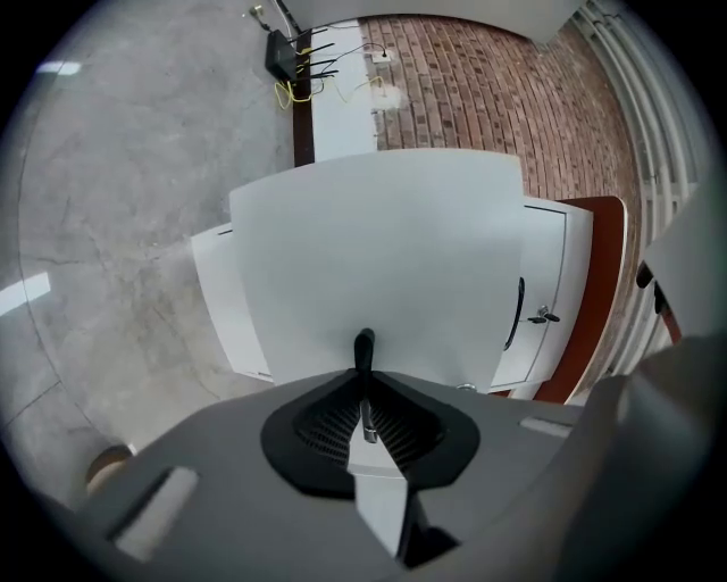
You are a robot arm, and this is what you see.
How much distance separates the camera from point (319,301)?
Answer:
It's 0.108 meters away.
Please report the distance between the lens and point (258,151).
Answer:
Approximately 0.416 meters.
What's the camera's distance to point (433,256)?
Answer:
0.091 meters.
